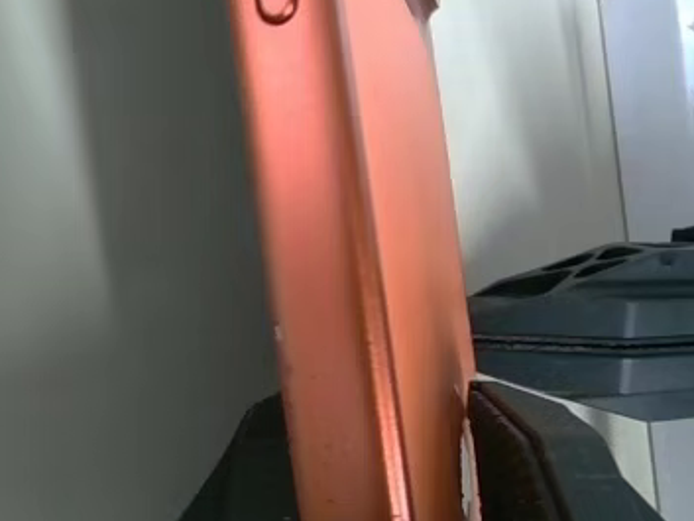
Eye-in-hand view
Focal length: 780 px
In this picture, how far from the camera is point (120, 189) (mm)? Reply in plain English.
The range from the camera to point (120, 189) is 89 millimetres.
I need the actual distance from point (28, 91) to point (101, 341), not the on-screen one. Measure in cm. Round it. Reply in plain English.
In the real scene, point (28, 91) and point (101, 341) are separated by 3 centimetres, point to point.
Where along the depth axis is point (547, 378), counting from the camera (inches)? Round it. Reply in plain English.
Measured from the camera, point (547, 378) is 5 inches away.
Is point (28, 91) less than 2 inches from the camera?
nope
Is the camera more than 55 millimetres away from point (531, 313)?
yep
